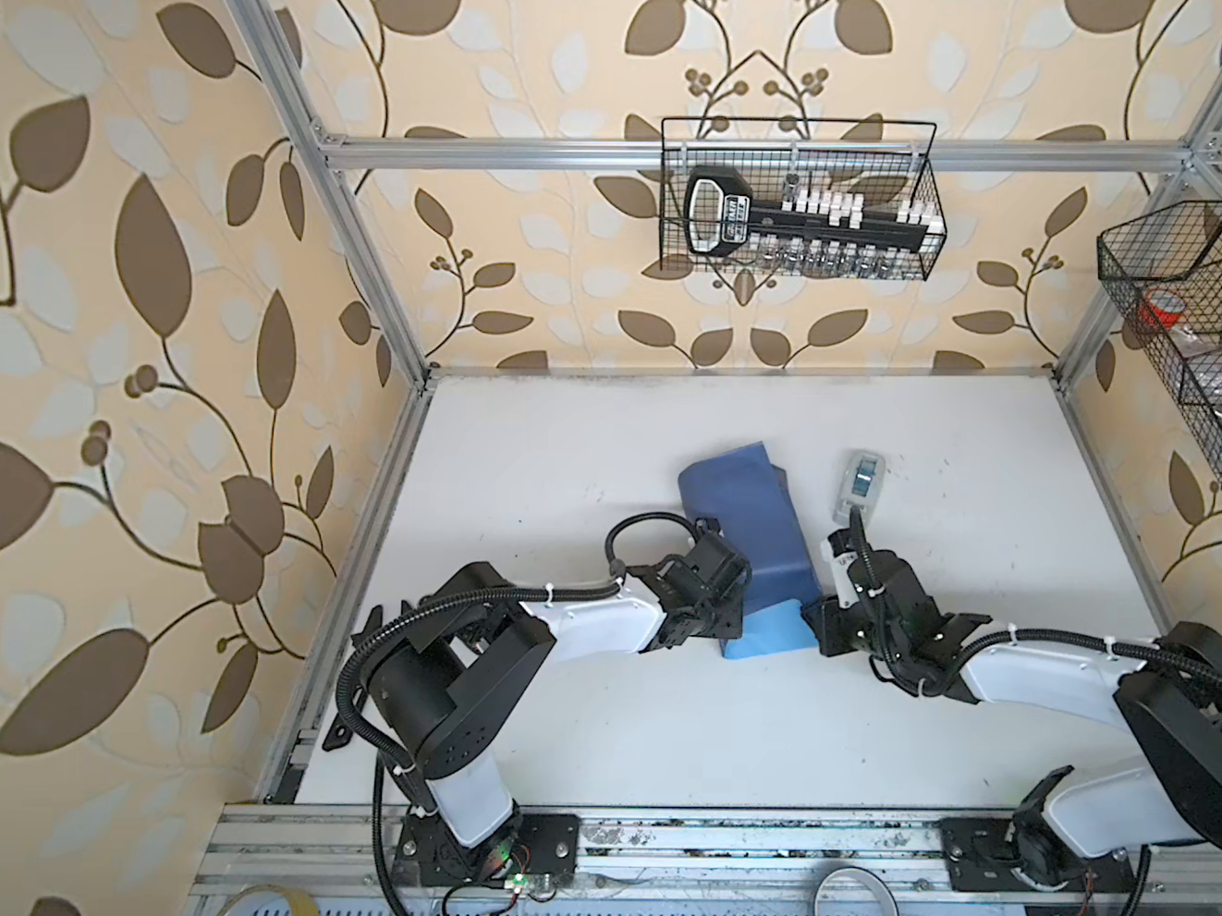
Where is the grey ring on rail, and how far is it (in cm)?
(856, 914), 72.2 cm
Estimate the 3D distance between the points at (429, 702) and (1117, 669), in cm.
49.2
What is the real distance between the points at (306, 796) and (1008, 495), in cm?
103.6
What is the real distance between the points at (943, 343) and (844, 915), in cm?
87.3
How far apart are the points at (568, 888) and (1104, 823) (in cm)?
53.2
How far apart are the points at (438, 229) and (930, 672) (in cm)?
92.3
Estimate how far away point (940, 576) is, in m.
0.977
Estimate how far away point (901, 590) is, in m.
0.701
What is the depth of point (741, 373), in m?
1.260
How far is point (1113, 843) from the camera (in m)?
0.588
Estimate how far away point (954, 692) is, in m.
0.657
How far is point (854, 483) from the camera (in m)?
1.035
